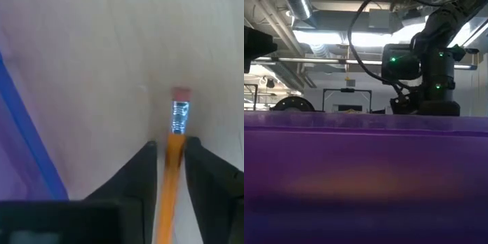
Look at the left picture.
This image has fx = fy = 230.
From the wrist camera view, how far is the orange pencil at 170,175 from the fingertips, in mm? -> 12 mm.
